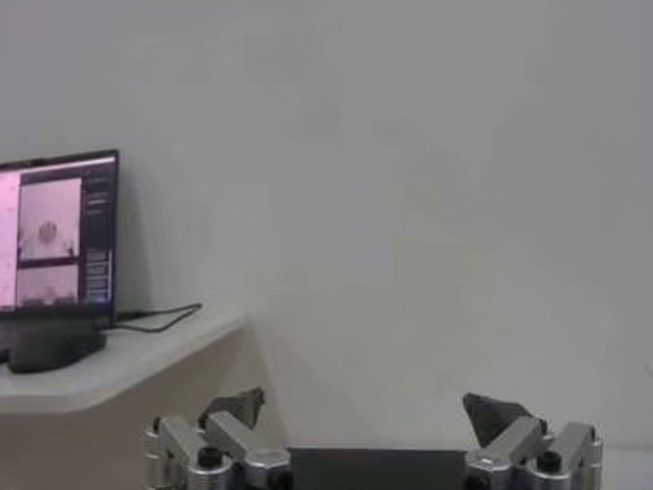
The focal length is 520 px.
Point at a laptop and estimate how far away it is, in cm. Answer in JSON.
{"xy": [21, 216], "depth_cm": 79.1}
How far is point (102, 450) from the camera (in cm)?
82.2
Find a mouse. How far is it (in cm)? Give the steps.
Pixel: (49, 349)
Edges: (10, 356), (105, 340)
Span in the image = √((105 - 10)² + (356 - 340)²) = 96 px
Real span ≈ 9.5 cm
Distance = focal length × real span / span in the image = 520 × 9.5 / 96 = 51.5 cm
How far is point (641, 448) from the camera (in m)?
0.639
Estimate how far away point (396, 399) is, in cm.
70.9
